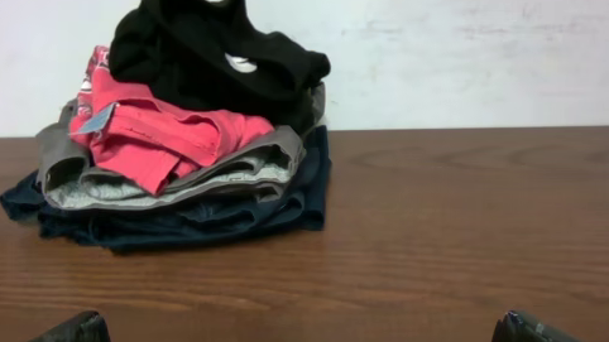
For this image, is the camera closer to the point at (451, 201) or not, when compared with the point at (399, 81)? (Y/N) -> Y
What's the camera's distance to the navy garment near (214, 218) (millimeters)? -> approx. 351 mm
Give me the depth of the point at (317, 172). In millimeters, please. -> approx. 444 mm
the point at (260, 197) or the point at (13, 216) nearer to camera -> the point at (260, 197)
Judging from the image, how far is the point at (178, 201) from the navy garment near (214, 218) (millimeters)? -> approx. 33 mm
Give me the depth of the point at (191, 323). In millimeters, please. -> approx. 308 mm
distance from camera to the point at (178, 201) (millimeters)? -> approx. 342 mm
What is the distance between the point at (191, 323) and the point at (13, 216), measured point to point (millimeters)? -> approx. 245 mm
